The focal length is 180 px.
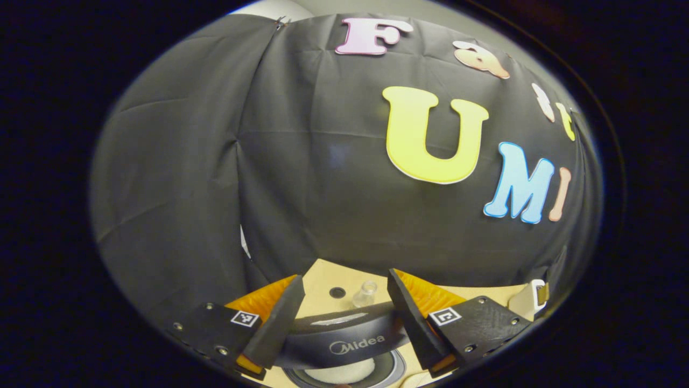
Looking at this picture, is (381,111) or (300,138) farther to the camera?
(300,138)

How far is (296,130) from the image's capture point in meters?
0.542

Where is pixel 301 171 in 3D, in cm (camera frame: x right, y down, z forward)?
(-15.9, -11.8, 60.0)

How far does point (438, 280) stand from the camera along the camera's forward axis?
60.4 cm

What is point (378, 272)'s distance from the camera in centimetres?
66.2

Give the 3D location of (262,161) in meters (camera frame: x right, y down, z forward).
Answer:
(-0.321, -0.169, 0.598)

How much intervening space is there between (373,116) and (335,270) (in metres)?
0.665

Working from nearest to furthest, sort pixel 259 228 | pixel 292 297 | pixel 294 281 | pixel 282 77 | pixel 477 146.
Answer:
pixel 292 297 → pixel 294 281 → pixel 477 146 → pixel 282 77 → pixel 259 228

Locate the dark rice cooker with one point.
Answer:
[344, 337]

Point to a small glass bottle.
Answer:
(366, 293)

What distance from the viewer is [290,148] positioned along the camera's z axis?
570mm

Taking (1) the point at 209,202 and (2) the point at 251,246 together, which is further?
(2) the point at 251,246

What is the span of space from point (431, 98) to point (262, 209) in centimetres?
79.1

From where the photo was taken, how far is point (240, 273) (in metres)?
0.646

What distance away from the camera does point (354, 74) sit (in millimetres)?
446

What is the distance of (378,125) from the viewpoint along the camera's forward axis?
1.631 ft

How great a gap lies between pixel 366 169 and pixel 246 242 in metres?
0.716

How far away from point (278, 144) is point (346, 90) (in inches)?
12.80

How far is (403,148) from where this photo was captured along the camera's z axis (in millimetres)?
498
